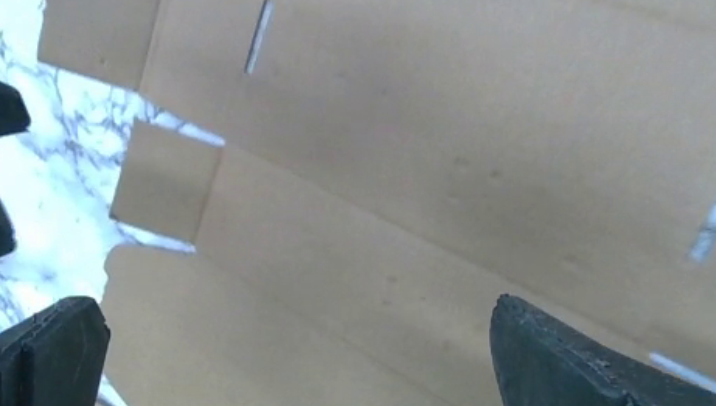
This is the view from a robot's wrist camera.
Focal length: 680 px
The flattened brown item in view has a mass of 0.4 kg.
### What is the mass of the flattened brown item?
0.4 kg

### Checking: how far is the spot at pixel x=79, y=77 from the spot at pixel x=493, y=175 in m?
0.211m

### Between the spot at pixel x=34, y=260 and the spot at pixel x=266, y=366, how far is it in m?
0.154m

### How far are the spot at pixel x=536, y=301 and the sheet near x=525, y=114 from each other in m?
0.061m

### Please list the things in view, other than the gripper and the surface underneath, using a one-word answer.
Cardboard

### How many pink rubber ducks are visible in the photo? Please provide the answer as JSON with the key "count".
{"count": 0}

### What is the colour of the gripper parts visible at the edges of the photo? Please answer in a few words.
Black or dark grey

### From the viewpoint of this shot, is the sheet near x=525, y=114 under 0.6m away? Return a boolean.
true

